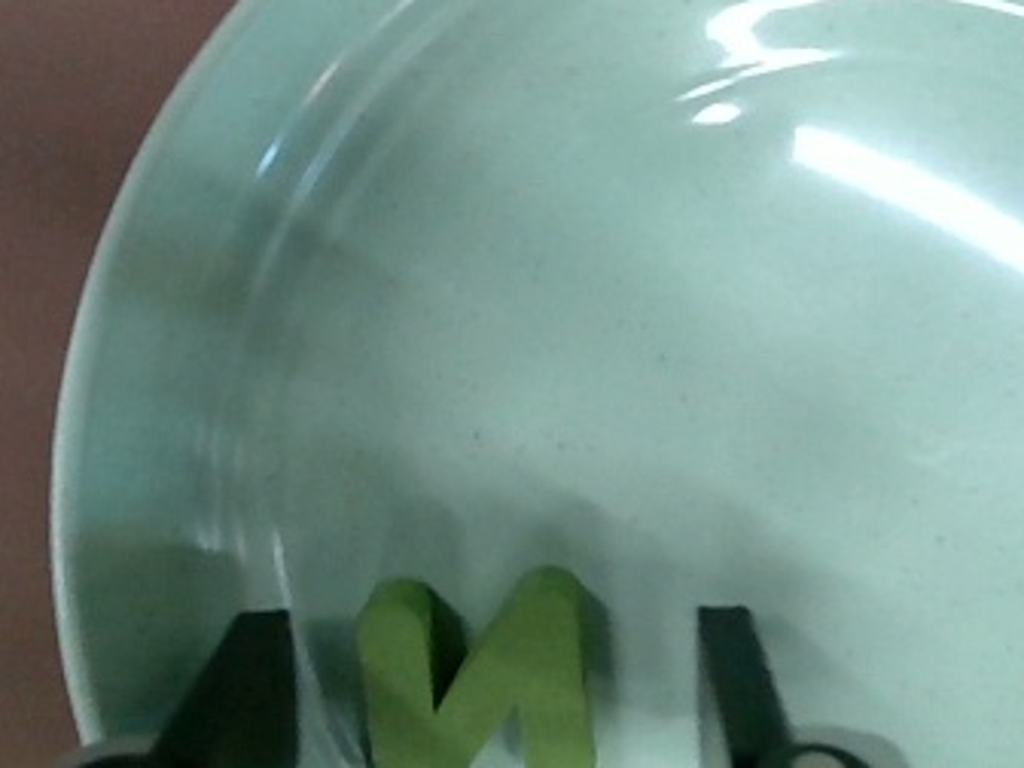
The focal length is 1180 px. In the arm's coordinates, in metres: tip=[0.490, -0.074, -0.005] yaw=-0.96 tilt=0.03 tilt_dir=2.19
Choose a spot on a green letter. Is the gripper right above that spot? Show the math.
Green letter: pixel (431, 720)
Where the gripper would land: (493, 665)
Offset right in the picture ≈ -0.008 m
Offset up in the picture ≈ -0.003 m
Picture right, in the arm's axes = (cos(yaw), sin(yaw)) = (cos(-0.96), sin(-0.96)) = (0.574, -0.819)
Picture up, in the arm's axes = (-sin(yaw), cos(yaw)) = (0.819, 0.574)
Move = offset right * picture right + offset up * picture up = -0.008 * (0.574, -0.819) + (-0.003) * (0.819, 0.574) = (-0.007, 0.005) m
New position = tip + move = (0.490, -0.074) + (-0.007, 0.005) = (0.483, -0.069) m
Length of the move = sqrt((-0.007)^2 + 0.005^2) = 0.009 m
Lined up (within 0.02 m)? 0.009 < 0.02, so yes
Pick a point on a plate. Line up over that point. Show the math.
Plate: pixel (891, 169)
Where the gripper would land: (493, 665)
Offset right in the picture ≈ 0.052 m
Offset up in the picture ≈ 0.069 m
Picture right, in the arm's axes = (cos(yaw), sin(yaw)) = (cos(-0.96), sin(-0.96)) = (0.574, -0.819)
Picture up, in the arm's axes = (-sin(yaw), cos(yaw)) = (0.819, 0.574)
Move = offset right * picture right + offset up * picture up = 0.052 * (0.574, -0.819) + 0.069 * (0.819, 0.574) = (0.086, -0.003) m
New position = tip + move = (0.490, -0.074) + (0.086, -0.003) = (0.576, -0.077) m
Length of the move = sqrt(0.086^2 + (-0.003)^2) = 0.086 m
Lined up to begin with (within 0.02 m)? 0.086 >= 0.02, so no
